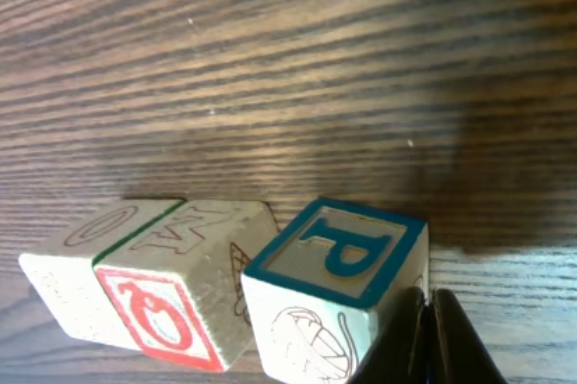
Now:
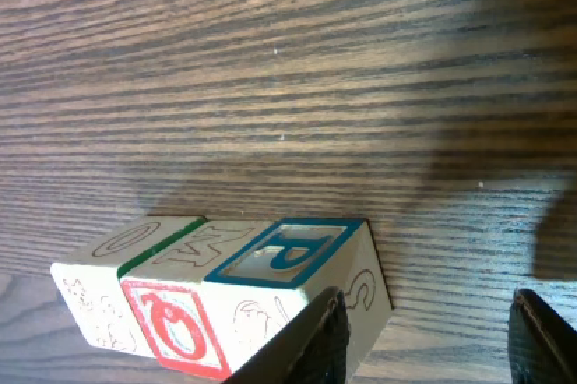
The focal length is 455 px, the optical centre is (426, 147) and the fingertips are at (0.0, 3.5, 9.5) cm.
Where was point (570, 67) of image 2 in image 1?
[482, 9]
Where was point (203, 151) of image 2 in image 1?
[139, 133]
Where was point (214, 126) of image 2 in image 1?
[145, 105]
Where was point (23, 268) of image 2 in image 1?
out of view
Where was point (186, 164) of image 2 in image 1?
[124, 147]
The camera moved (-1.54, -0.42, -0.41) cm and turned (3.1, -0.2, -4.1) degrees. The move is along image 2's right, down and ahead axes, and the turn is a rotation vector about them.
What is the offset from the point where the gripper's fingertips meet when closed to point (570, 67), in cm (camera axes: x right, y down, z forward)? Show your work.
Same point in image 1: (482, 9)
Lens distortion: small
Corrected for the turn = (482, 9) rotated by (-3.1, 0.2, 4.1) degrees = (492, 40)
Disparity in x = 492 - 570 = -78 px
Pixels from centre = 492 - 426 = 66 px
Depth = (focal length × move right - pixels from centre × move ahead) / disparity = (455 × (-1.54) - 66 × (-0.41)) / (-78) = (-700.7 - (-27.06)) / (-78) = -673.64 / (-78) = 8.6 cm
Right of the camera = (x - centre x) × depth / focal length = (570 - 426) × 8.6 / 455 = 2.7 cm
Down from the camera = (y - centre y) × depth / focal length = (67 - 147) × 8.6 / 455 = -1.5 cm
From the fingertips = (right, down, depth) - fingertips = (2.7, -1.5, 8.6) - (0.0, 3.5, 9.5) = (2.7, -5.0, -0.9) cm
Is that point where the fingertips would close? no
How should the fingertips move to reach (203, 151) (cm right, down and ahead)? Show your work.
Same point in image 1: (139, 133)
Lens distortion: small
Corrected for the turn = (139, 133) rotated by (-3.1, 0.2, 4.1) degrees = (142, 137)
Disparity in x = 142 - 203 = -61 px
Pixels from centre = 142 - 426 = -284 px
Depth = (focal length × move right - pixels from centre × move ahead) / disparity = (455 × (-1.54) - (-284) × (-0.41)) / (-61) = (-700.7 - 116.44) / (-61) = -817.14 / (-61) = 13.4 cm
Right of the camera = (x - centre x) × depth / focal length = (203 - 426) × 13.4 / 455 = -6.6 cm
Down from the camera = (y - centre y) × depth / focal length = (151 - 147) × 13.4 / 455 = 0.1 cm
From the fingertips = (right, down, depth) - fingertips = (-6.6, 0.1, 13.4) - (0.0, 3.5, 9.5) = (-6.6, -3.4, 3.9) cm
Is that point where the fingertips would close? no
